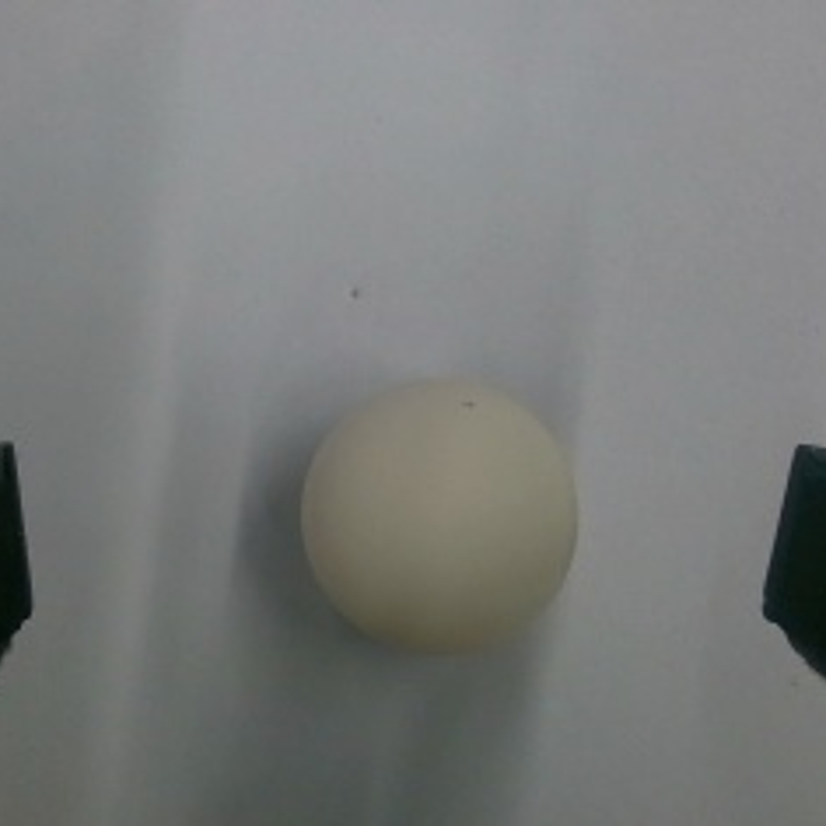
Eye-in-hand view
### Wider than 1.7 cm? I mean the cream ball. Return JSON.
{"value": true}

